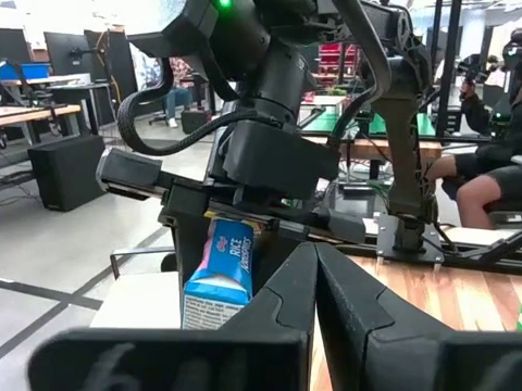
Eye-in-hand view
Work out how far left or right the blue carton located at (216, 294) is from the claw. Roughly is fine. 5cm left.
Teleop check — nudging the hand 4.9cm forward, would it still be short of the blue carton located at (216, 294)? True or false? True.
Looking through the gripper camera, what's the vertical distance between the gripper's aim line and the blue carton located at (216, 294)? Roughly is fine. 6cm down.
